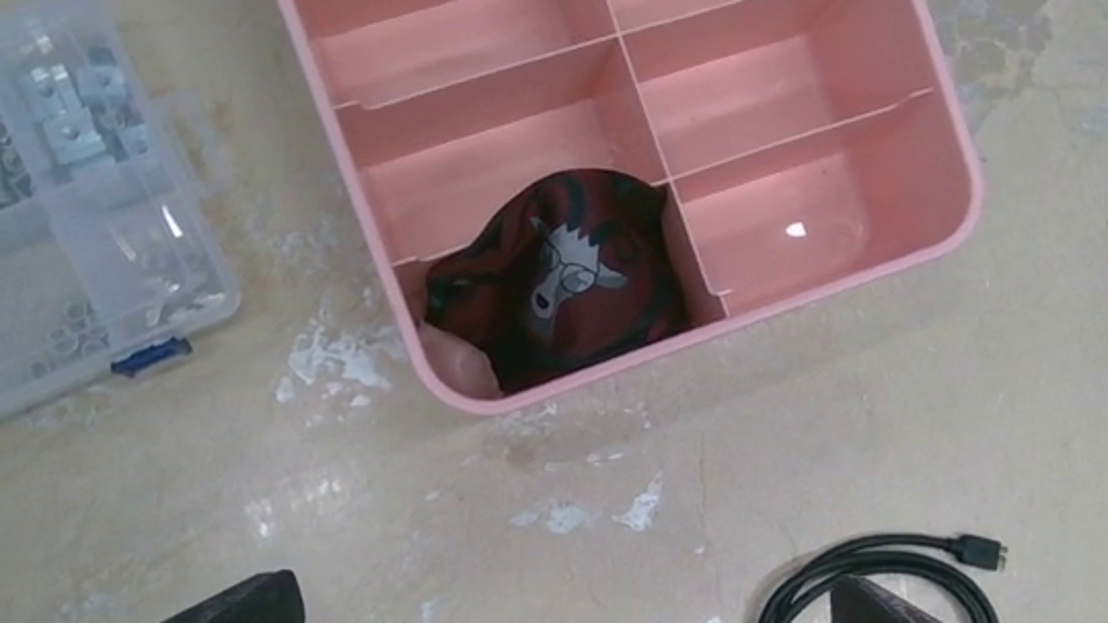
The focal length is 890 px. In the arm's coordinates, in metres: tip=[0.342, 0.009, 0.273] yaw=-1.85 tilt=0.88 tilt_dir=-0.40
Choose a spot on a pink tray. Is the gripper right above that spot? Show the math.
Pink tray: at (718, 70)
Where the gripper would land: (503, 516)
Offset right in the picture: about 0.098 m
Offset up in the picture: about 0.210 m
Picture right, in the arm's axes = (cos(yaw), sin(yaw)) = (cos(-1.85), sin(-1.85)) = (-0.276, -0.961)
Picture up, in the arm's axes = (-sin(yaw), cos(yaw)) = (0.961, -0.276)
Move = offset right * picture right + offset up * picture up = 0.098 * (-0.276, -0.961) + 0.210 * (0.961, -0.276) = (0.175, -0.152) m
Target = tip + move = (0.342, 0.009) + (0.175, -0.152) = (0.517, -0.143) m
Distance to move = sqrt(0.175^2 + (-0.152)^2) = 0.232 m
Lined up (within 0.02 m)? 0.232 >= 0.02, so no
